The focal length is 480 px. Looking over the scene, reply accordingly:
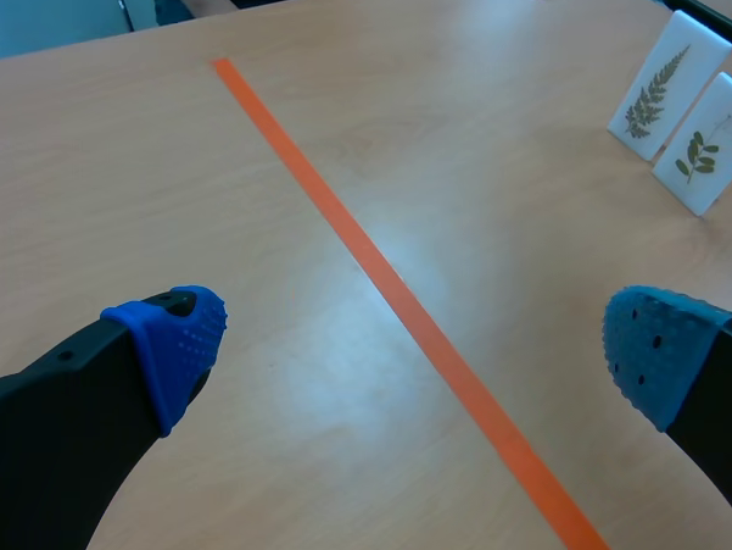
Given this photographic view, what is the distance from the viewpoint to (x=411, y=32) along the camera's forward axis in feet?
1.765

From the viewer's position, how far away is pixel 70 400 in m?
0.070

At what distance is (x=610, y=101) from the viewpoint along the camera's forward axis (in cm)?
47.9

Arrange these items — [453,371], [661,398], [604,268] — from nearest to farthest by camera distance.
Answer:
[661,398] → [453,371] → [604,268]

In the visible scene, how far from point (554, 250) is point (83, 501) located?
35.0cm

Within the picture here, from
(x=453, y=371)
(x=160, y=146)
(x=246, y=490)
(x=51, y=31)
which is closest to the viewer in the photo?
(x=246, y=490)

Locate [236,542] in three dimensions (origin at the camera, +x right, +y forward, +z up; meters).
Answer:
(-0.067, 0.244, -0.138)

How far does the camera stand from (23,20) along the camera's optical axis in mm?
828

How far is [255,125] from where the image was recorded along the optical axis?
0.436 meters

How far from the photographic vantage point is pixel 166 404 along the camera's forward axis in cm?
9.2

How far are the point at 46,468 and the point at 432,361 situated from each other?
0.257 meters

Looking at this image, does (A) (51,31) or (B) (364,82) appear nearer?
(B) (364,82)

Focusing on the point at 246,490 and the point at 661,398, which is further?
the point at 246,490

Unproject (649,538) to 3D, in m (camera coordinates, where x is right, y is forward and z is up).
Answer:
(0.154, 0.250, -0.143)

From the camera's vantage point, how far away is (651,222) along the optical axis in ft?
1.266

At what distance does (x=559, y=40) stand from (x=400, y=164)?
0.948 feet

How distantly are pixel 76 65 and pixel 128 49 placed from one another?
0.171 feet

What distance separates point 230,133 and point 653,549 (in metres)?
0.426

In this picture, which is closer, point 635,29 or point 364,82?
point 364,82

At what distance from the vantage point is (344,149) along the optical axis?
0.422m

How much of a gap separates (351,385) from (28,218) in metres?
0.277

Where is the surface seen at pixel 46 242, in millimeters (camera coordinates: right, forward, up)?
(-232, 351, 24)

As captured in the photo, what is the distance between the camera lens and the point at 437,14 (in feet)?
1.856
